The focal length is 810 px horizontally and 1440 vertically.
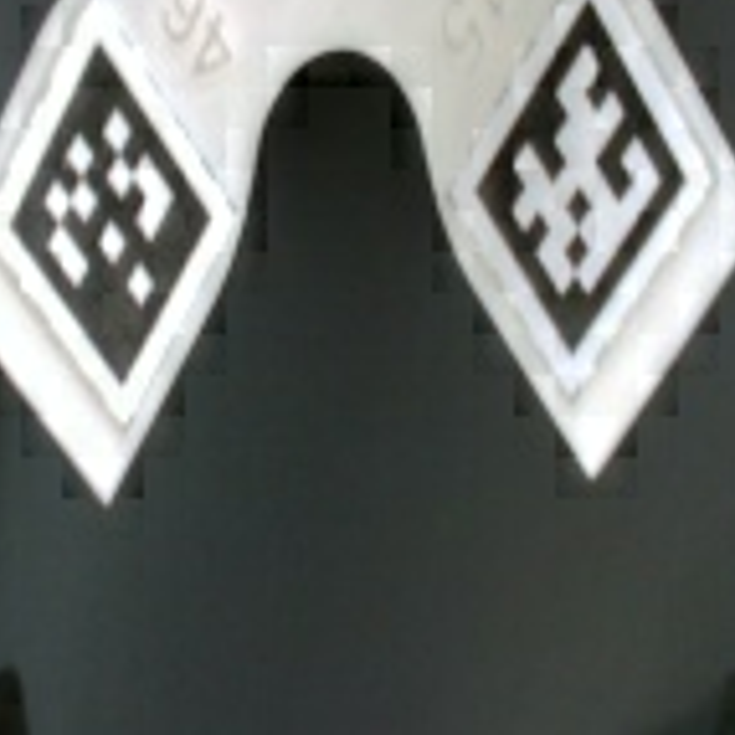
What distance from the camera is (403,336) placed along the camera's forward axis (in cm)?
15.5

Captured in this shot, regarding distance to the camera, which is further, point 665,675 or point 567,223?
point 665,675

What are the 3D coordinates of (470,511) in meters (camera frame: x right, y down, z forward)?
(0.020, 0.016, 0.164)

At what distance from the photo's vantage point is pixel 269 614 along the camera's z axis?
167 mm

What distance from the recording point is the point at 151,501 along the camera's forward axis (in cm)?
16.1

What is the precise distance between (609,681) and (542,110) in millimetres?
91

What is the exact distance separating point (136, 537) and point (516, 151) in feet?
0.306

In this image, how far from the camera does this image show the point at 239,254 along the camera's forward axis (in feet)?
0.494

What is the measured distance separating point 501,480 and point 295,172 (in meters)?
0.053

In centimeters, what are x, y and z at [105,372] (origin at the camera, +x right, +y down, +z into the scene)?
(-3.7, 0.0, 11.2)

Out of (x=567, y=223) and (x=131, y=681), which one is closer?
(x=567, y=223)

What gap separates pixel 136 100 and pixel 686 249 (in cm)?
7.4

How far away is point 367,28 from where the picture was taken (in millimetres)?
103

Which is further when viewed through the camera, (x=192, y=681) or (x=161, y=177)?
(x=192, y=681)

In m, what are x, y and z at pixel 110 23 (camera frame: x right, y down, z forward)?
(-0.033, -0.025, 0.102)

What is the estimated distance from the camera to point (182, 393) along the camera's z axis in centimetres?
15.6

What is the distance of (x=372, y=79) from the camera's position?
14.5 cm

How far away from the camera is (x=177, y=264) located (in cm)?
10.9

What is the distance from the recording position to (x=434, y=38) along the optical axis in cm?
10.4

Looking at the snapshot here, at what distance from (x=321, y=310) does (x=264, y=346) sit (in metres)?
0.012
